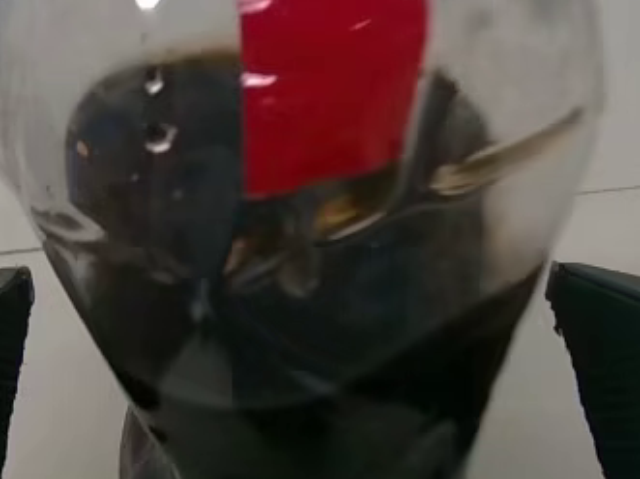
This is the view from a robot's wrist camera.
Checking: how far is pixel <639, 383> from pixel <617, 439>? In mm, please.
8mm.

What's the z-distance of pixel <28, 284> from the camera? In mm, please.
98mm.

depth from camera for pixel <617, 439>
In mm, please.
91mm.

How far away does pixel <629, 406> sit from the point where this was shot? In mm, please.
88mm.

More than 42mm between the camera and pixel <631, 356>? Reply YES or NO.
YES.

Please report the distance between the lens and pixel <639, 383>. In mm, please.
86mm.

